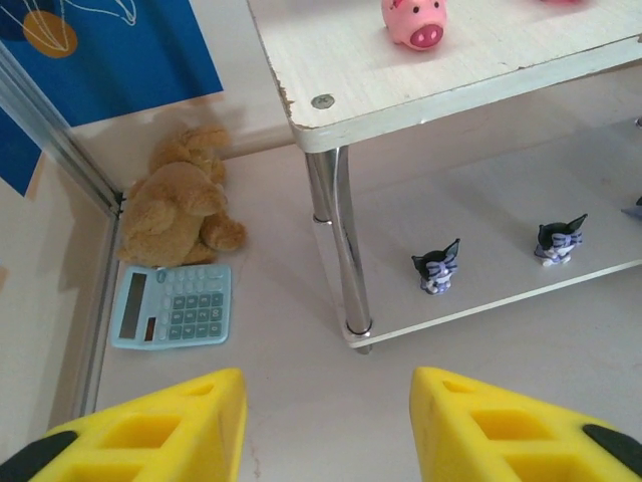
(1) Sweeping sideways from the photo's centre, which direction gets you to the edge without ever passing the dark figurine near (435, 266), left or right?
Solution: Left
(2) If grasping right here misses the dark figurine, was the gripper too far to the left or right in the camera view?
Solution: Left
